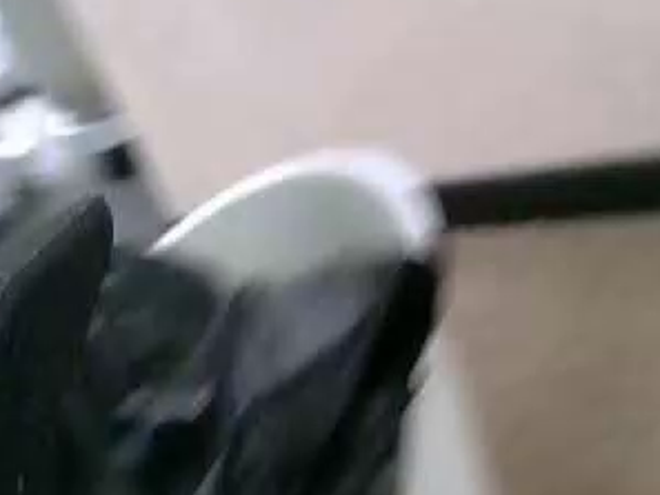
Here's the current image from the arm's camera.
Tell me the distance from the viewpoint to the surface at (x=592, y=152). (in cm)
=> 69.2
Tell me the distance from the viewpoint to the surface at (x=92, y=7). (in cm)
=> 89.7
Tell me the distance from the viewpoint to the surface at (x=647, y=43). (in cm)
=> 61.1
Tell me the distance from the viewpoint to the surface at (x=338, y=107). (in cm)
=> 80.5
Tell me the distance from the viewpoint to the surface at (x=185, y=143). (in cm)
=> 95.1
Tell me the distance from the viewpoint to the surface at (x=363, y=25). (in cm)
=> 73.3
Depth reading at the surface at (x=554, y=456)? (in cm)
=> 59.9
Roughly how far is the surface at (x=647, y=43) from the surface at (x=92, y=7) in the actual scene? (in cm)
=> 64.8
